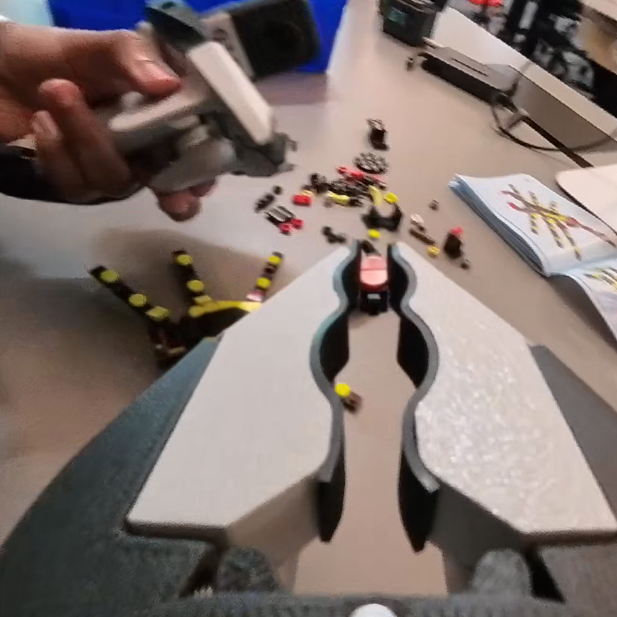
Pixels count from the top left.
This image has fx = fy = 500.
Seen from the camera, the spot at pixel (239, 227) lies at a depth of 380 mm.
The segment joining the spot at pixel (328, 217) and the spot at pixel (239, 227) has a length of 71 mm.
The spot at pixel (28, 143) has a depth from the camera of 265 mm.
